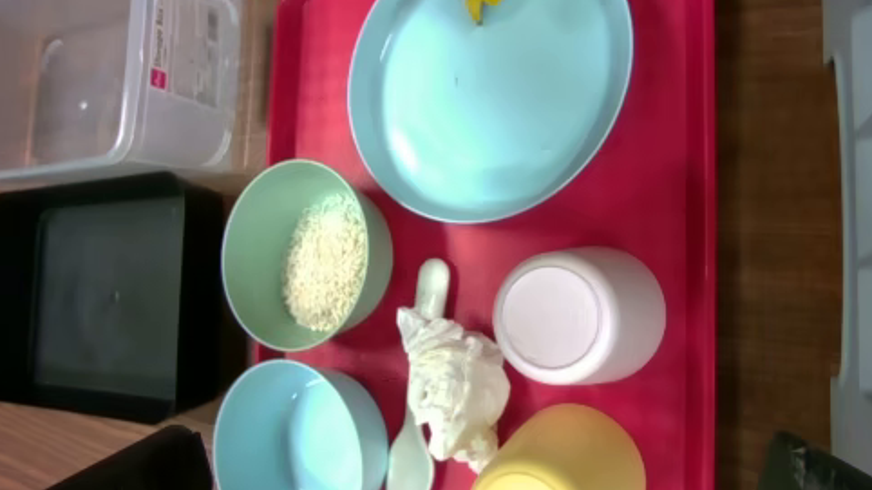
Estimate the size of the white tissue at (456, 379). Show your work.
Physical size ≈ 7.9 cm
Edges: (450, 320), (466, 462)
Size in pixels = √((466 - 450)² + (462 - 320)²) = 143 px
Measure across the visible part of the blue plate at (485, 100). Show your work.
Physical size ≈ 17.9 cm
Edges: (351, 115), (633, 49)
Size in pixels = √((633 - 351)² + (115 - 49)²) = 290 px
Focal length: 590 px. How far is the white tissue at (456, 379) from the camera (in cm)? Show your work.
Distance = focal length · physical size / size in pixels = 590 · 7.9 / 143 = 32.6 cm
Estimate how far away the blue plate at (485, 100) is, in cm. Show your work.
Distance = focal length · physical size / size in pixels = 590 · 17.9 / 290 = 36.4 cm
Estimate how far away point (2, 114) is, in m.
0.563
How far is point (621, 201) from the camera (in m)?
0.327
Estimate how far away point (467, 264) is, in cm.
36.4
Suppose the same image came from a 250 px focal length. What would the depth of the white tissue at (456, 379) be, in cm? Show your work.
Distance = focal length · physical size / size in pixels = 250 · 7.9 / 143 = 13.8 cm
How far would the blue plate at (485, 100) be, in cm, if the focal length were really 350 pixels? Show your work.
Distance = focal length · physical size / size in pixels = 350 · 17.9 / 290 = 21.6 cm
